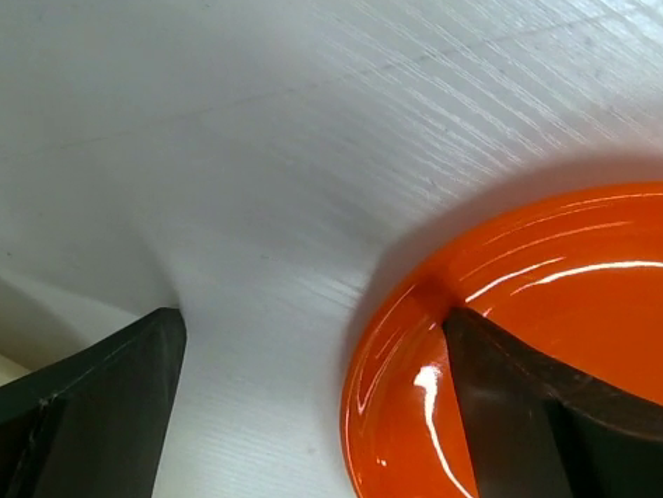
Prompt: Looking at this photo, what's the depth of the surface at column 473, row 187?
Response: 13.2 centimetres

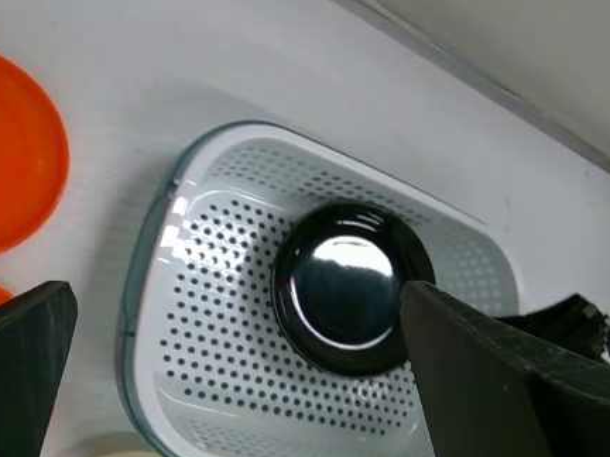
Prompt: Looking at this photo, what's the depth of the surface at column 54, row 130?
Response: 39.1 centimetres

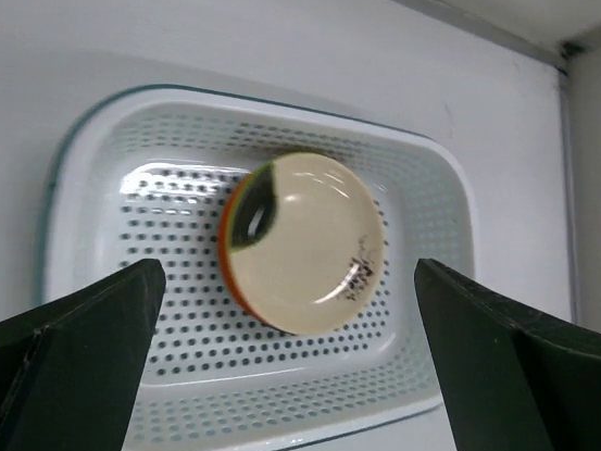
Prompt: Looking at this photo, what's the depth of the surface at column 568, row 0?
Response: 55.6 centimetres

